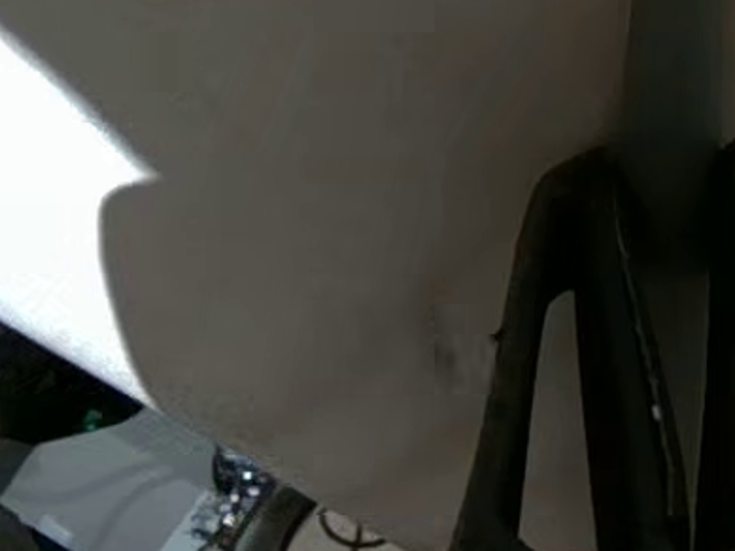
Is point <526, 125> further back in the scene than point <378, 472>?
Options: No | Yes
No
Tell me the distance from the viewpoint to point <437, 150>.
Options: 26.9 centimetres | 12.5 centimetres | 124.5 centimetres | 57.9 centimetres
12.5 centimetres
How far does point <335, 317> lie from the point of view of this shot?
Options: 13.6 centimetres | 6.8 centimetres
13.6 centimetres
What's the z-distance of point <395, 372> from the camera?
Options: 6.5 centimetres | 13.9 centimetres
13.9 centimetres
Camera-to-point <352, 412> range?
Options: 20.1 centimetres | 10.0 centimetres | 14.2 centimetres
14.2 centimetres
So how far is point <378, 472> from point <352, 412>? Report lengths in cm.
0.9 centimetres.
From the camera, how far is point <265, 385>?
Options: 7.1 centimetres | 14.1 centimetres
14.1 centimetres
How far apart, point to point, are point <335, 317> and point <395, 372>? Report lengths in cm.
0.9 centimetres.
